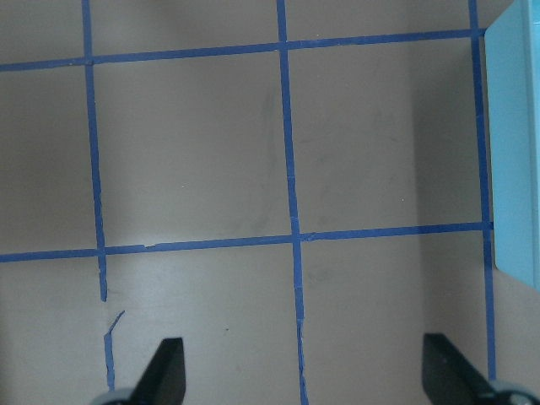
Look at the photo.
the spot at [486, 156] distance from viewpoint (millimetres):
486
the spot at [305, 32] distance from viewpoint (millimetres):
484
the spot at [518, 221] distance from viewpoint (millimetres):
431
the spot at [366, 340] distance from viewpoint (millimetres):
497
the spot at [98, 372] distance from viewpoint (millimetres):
504
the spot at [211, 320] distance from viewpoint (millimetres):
499
